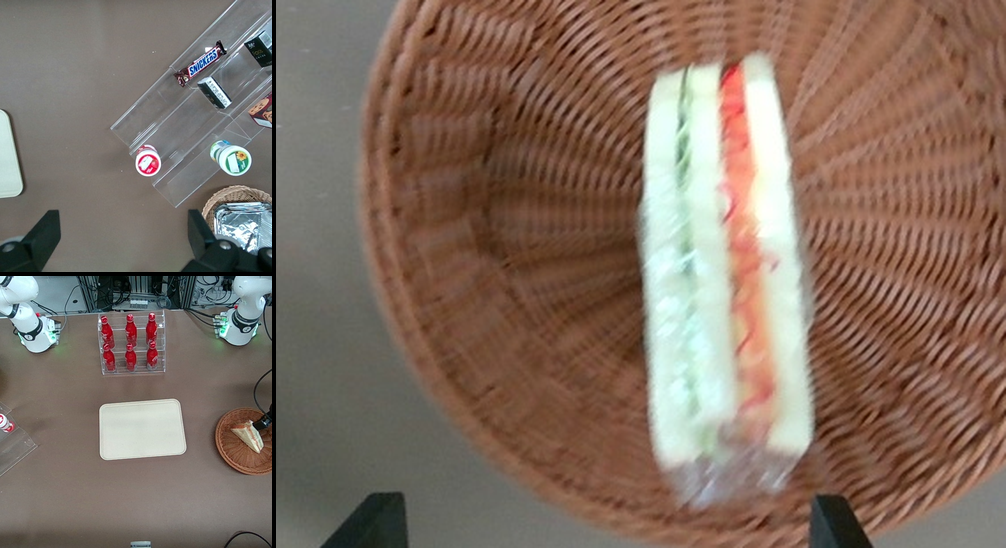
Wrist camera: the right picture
Input: Camera-to-sandwich at 729,331 range? Report lengths in cm. Return JSON.
Output: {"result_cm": 21.4}
Input: Work out how far pixel 918,343 is from the camera's viewpoint. Report lengths in cm. Return JSON.
Output: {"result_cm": 30.4}
Input: Estimate how far from the lens the basket at 450,296 is. Report lengths in cm. Return JSON.
Output: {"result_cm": 29.8}
Input: Along the viewing direction, how far away is pixel 587,39? Report lengths in cm. Return JSON.
Output: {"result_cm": 28.1}
Input: Say how much deeper pixel 554,281 sits than pixel 375,193. Report lengths in cm. Return JSON.
Output: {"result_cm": 4.9}
